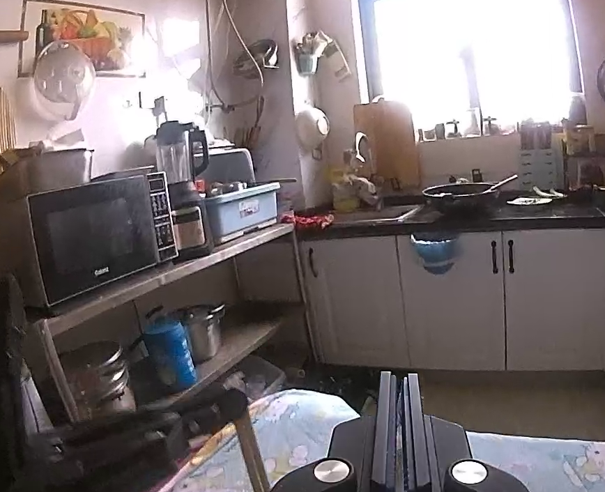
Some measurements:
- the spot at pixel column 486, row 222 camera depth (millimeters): 1446
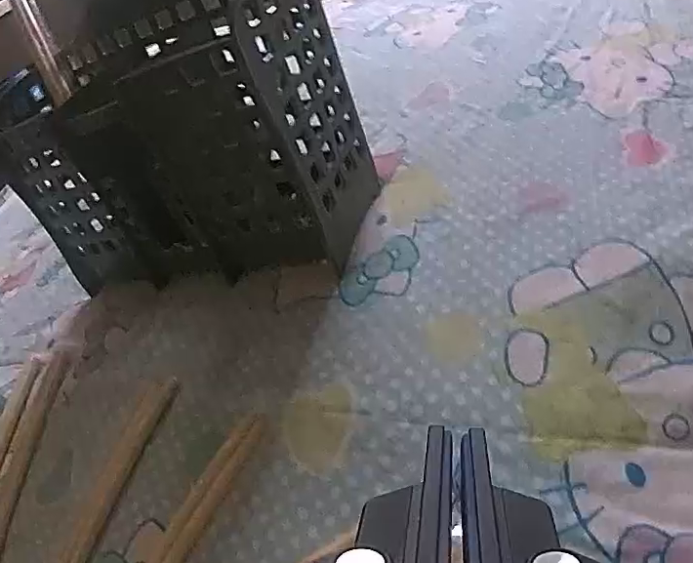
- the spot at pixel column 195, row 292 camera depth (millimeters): 281
